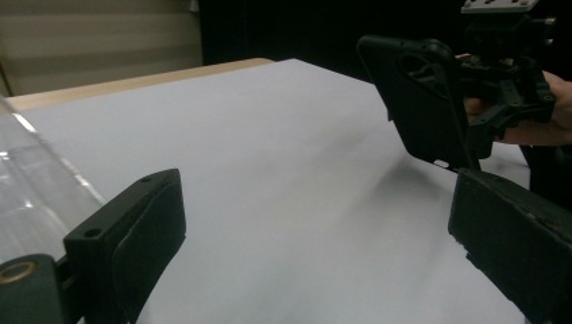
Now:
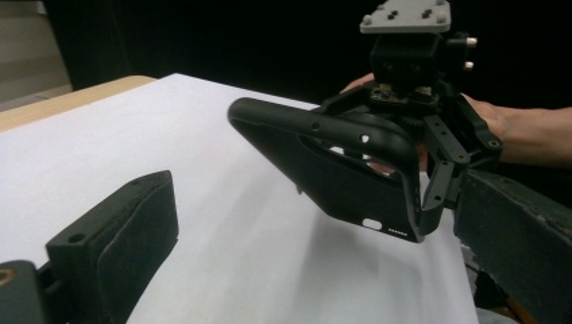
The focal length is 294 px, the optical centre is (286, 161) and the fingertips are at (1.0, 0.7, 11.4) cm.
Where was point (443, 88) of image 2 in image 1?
[527, 63]
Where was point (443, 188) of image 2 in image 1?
[490, 116]
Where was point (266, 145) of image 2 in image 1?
[374, 68]
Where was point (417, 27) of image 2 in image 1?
[504, 8]
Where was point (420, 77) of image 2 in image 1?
[502, 47]
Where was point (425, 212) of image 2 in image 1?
[471, 127]
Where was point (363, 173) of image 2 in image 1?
[435, 97]
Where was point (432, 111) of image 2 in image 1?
[508, 76]
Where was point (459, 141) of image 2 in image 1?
[520, 96]
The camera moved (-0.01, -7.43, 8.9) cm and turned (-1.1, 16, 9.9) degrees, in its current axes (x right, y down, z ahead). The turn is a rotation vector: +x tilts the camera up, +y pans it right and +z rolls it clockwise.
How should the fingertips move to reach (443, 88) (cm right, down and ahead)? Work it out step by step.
Match in image 1: (527, 63)
Lens distortion: small
Corrected for the turn = (527, 63) rotated by (1.1, -16, -9.9) degrees = (398, 44)
Parallax in x = 398 - 443 = -45 px
Pixels from centre = 398 - 286 = 112 px
Depth = (focal length · move right - pixels from centre · move ahead) / parallax = (294 · (-0.01) - 112 · 8.9) / (-45) = (-2.94 - 996.8) / (-45) = -999.74 / (-45) = 22.2 cm
Right of the camera = (x - centre x) · depth / focal length = (443 - 286) · 22.2 / 294 = 11.9 cm
Down from the camera = (y - centre y) · depth / focal length = (88 - 161) · 22.2 / 294 = -5.5 cm
Offset = (right, down, depth) - fingertips = (11.9, -5.5, 22.2) - (1.0, 0.7, 11.4) = (10.9, -6.2, 10.8) cm
Between the fingers? no
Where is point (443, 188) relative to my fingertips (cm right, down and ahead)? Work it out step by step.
Match in image 1: (490, 116)
Lens distortion: small
Corrected for the turn = (490, 116) rotated by (1.1, -16, -9.9) degrees = (377, 93)
Parallax in y = 93 - 188 = -95 px
Pixels from centre = 93 - 161 = -68 px
Depth = (focal length · move down - pixels from centre · move ahead) / parallax = (294 · (-7.43) - (-68) · 8.9) / (-95) = (-2184.42 - (-605.2)) / (-95) = -1579.22 / (-95) = 16.6 cm
Right of the camera = (x - centre x) · depth / focal length = (443 - 286) · 16.6 / 294 = 8.9 cm
Down from the camera = (y - centre y) · depth / focal length = (188 - 161) · 16.6 / 294 = 1.5 cm
Offset = (right, down, depth) - fingertips = (8.9, 1.5, 16.6) - (1.0, 0.7, 11.4) = (7.9, 0.8, 5.2) cm
Between the fingers? no
